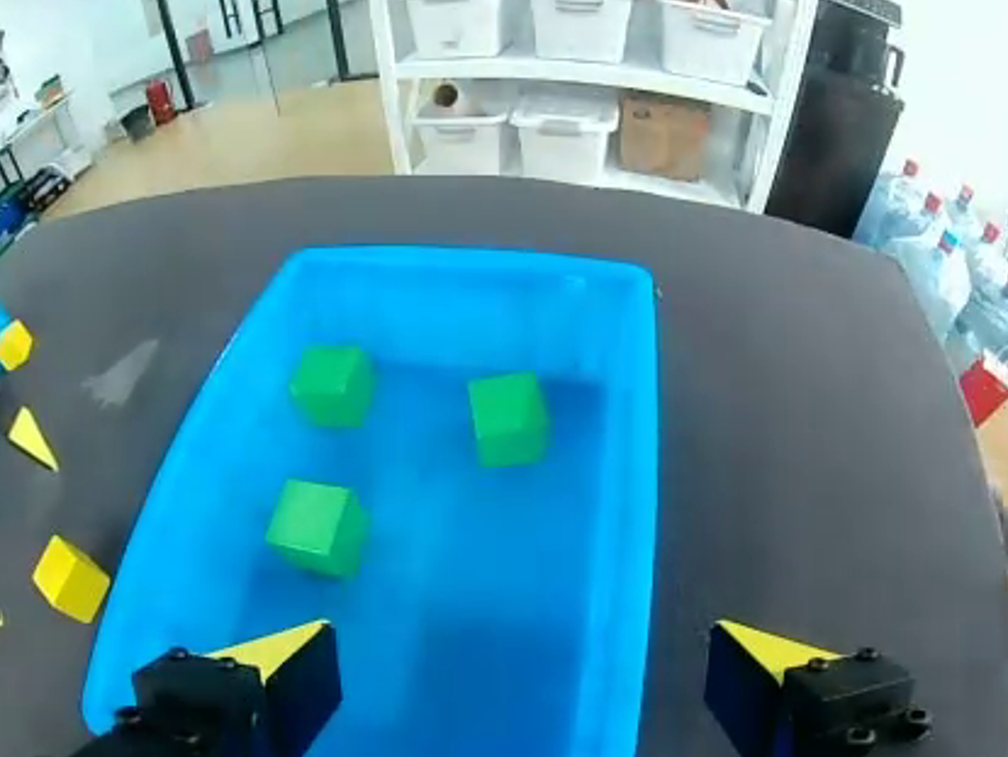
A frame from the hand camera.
Do you know how wide the green cube at pixel 512,424 is, in inches?
Answer: Approx. 1.2 inches.
What's the range from the camera to the green cube at pixel 512,424, in inches?
Answer: Approx. 8.3 inches.
